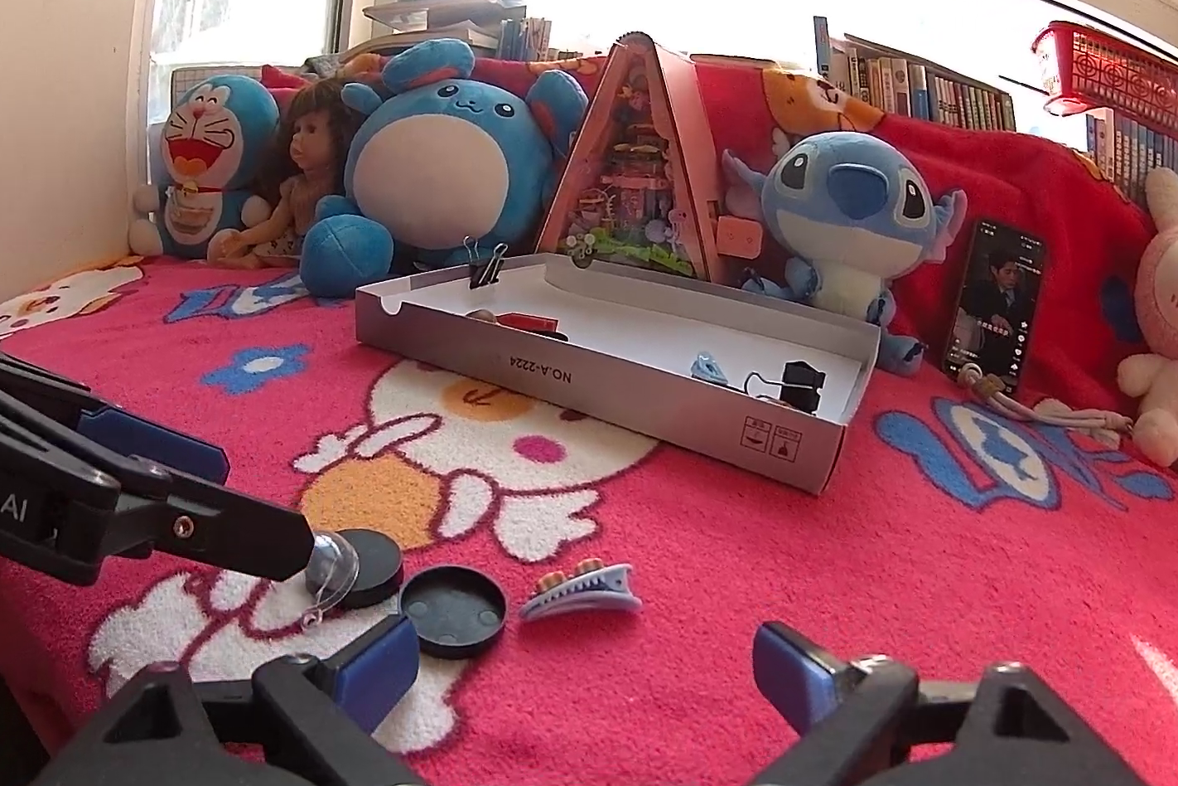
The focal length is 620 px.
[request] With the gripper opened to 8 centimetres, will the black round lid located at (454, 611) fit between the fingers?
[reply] yes
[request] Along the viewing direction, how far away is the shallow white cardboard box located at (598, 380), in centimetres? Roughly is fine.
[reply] approximately 29 centimetres
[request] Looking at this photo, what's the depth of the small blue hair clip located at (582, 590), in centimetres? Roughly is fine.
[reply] approximately 18 centimetres
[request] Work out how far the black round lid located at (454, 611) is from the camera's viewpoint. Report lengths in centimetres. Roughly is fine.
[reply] approximately 18 centimetres
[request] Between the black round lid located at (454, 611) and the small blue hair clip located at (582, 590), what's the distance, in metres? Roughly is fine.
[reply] approximately 0.04 metres
